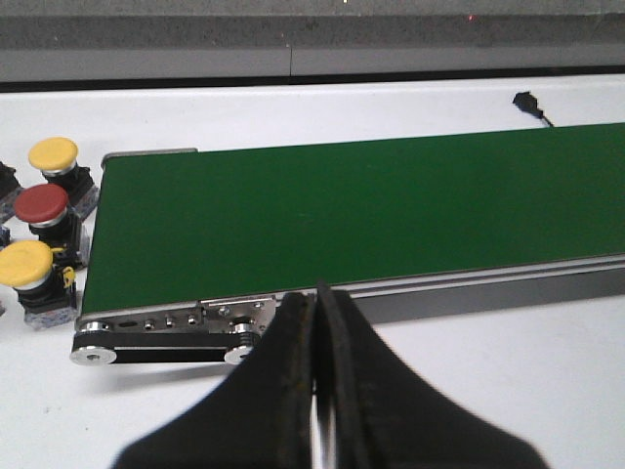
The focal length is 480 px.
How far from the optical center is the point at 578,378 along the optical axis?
388 millimetres

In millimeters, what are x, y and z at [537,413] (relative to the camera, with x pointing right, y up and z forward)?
(169, -151, 368)

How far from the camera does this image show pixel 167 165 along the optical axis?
1.351 feet

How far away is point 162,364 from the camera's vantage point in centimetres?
37.3

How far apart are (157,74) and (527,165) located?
1.392 feet

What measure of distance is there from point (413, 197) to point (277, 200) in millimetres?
114

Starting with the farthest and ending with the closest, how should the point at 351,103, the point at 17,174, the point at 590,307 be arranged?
the point at 351,103, the point at 17,174, the point at 590,307

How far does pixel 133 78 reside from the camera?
58.0cm

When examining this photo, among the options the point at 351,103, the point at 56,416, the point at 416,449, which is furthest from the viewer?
the point at 351,103

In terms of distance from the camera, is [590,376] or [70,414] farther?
[590,376]

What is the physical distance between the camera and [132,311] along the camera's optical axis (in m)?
0.322

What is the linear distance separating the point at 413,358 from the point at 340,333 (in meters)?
0.324

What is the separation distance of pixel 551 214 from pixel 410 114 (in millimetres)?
234

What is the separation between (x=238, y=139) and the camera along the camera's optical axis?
0.538 m

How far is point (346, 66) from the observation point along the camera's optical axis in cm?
60.9

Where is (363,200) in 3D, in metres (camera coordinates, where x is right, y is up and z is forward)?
(0.042, 0.012, 0.401)

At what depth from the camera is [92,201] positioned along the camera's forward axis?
1.496 ft

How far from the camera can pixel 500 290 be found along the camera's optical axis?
1.302 feet

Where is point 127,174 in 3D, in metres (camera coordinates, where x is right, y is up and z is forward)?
(-0.155, 0.033, 0.402)

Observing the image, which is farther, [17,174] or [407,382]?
[17,174]

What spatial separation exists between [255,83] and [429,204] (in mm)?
309

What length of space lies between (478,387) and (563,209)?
164mm

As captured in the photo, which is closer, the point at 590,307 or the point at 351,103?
the point at 590,307
